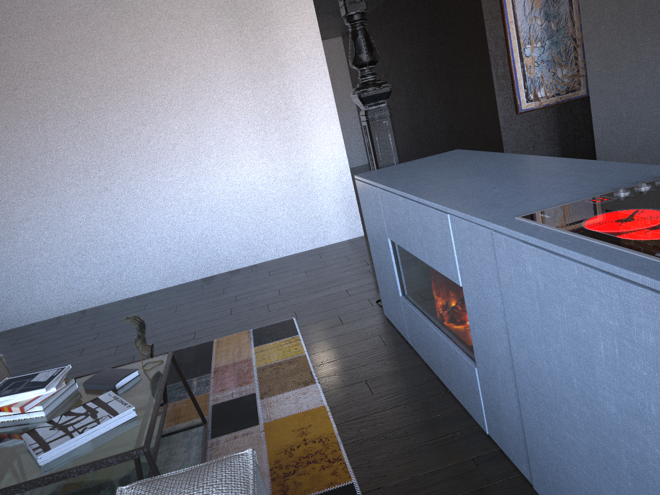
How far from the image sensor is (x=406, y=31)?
285 inches

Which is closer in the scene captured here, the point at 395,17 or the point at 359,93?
the point at 359,93

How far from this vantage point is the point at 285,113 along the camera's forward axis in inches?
199

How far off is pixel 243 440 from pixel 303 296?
1748 millimetres

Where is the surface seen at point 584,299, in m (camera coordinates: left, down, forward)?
(-0.51, 0.10, 1.15)

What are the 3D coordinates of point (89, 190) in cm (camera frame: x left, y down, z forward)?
(206, -52, 491)

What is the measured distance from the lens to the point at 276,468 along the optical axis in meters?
2.10

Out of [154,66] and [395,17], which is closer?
[154,66]

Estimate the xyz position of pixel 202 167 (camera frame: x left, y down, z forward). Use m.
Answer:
(1.13, -0.74, 5.03)

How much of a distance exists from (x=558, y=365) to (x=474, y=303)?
0.48 metres

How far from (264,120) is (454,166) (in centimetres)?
281

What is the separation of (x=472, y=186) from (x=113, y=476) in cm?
160

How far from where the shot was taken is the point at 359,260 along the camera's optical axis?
462 cm

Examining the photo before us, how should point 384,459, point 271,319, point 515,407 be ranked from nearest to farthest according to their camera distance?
point 515,407, point 384,459, point 271,319

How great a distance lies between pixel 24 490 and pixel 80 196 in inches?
145

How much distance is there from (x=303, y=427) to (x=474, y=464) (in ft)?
2.42

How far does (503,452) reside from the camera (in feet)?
6.28

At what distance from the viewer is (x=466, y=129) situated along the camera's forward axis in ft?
20.4

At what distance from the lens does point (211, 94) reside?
16.1 ft

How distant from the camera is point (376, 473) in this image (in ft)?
6.42

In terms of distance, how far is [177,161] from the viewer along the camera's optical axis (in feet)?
16.4

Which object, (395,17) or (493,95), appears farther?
(395,17)

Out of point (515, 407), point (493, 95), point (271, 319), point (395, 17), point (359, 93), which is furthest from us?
point (395, 17)
